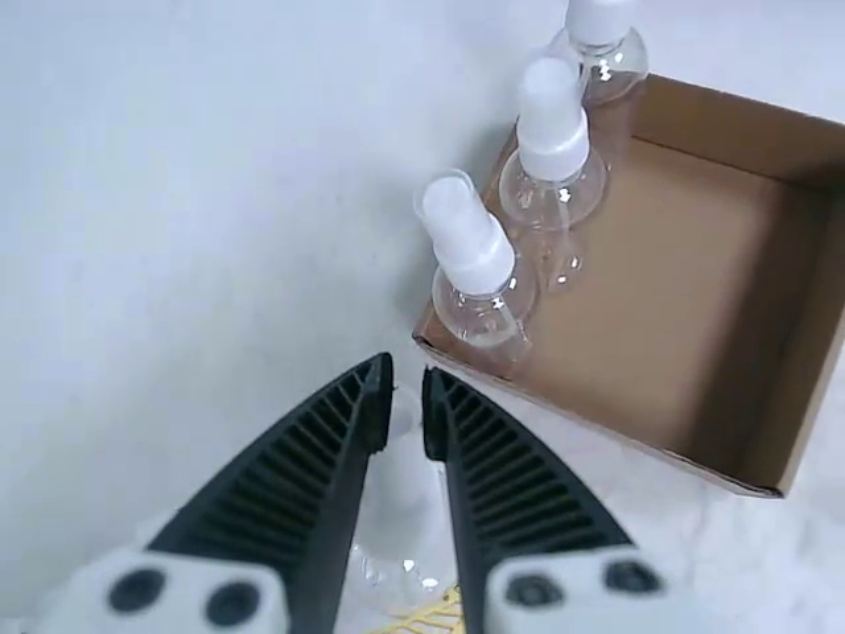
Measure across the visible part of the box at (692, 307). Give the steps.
Physical size ~ 16.6 cm
Edge pixels: (633, 441), (780, 110)
Apparent size = sqrt((780 - 633)**2 + (441 - 110)**2) = 362 px
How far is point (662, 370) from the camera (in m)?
0.302
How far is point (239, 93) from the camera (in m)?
0.397
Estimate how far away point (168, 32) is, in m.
0.422
